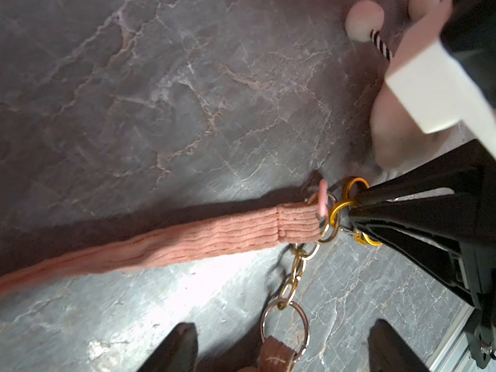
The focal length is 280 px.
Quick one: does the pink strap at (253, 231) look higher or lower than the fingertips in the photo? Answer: Higher.
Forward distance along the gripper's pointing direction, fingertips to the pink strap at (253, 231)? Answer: About 0.059 meters.
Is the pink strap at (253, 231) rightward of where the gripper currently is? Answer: Nope.
